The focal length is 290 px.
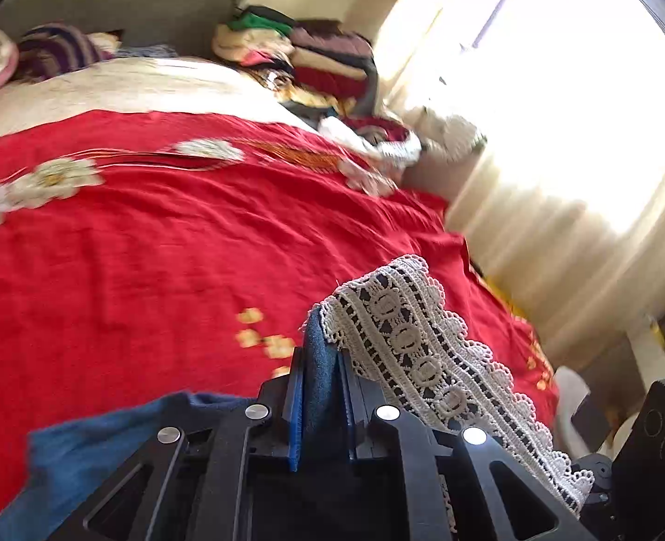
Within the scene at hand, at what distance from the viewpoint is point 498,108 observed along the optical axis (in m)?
1.319

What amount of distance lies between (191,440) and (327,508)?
72mm

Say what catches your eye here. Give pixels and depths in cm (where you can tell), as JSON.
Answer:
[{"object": "red bedspread", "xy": [161, 260], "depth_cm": 20.2}, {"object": "bright curtained window", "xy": [556, 143]}, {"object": "blue cloth", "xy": [68, 451]}, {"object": "lace band", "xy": [417, 348]}]

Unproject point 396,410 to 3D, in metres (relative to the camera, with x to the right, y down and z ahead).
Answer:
(0.021, 0.044, 0.081)

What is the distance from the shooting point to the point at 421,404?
0.357 feet

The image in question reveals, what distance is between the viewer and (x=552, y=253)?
1137 mm

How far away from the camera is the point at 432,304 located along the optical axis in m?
0.129

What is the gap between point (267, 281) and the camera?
24.4cm

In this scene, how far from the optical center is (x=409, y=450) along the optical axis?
6.1 centimetres

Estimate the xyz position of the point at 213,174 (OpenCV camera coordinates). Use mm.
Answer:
(-144, -120, 316)

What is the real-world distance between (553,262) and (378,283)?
4.929 ft

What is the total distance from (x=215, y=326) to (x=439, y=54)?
6.614 feet

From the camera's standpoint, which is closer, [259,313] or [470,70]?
[259,313]

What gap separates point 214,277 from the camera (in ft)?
0.715

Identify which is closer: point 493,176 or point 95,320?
point 95,320

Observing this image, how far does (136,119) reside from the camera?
359 millimetres

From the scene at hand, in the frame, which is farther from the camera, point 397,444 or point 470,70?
point 470,70

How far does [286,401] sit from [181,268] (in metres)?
0.169
